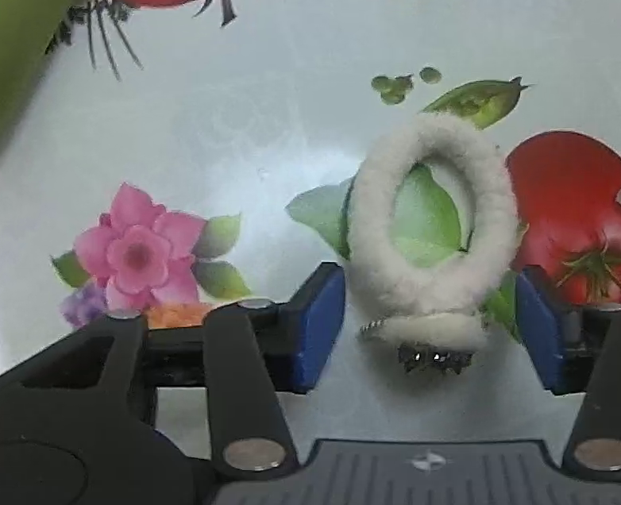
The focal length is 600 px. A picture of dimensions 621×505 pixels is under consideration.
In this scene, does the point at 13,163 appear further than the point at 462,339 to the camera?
Yes

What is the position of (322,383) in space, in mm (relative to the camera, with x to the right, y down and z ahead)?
(3, 39, 173)

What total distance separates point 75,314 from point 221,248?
0.050m

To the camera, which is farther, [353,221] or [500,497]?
[353,221]

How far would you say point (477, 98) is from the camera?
20.4 cm

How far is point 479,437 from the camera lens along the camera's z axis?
17.1cm

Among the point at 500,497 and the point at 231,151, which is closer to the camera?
the point at 500,497

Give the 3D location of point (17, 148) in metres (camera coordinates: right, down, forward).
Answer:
(-0.100, -0.030, 0.181)

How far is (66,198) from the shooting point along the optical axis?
17.9 centimetres

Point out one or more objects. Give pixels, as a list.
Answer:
- fluffy white ring [431, 229]

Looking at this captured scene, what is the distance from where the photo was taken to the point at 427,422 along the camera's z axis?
172 millimetres

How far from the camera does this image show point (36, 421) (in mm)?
69

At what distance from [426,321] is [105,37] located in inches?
5.77

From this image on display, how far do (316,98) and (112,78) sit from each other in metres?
0.072

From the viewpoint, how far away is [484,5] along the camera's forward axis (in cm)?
21.9

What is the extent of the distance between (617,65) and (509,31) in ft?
0.168

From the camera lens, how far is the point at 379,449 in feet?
0.215

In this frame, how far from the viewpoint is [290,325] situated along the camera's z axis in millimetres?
115
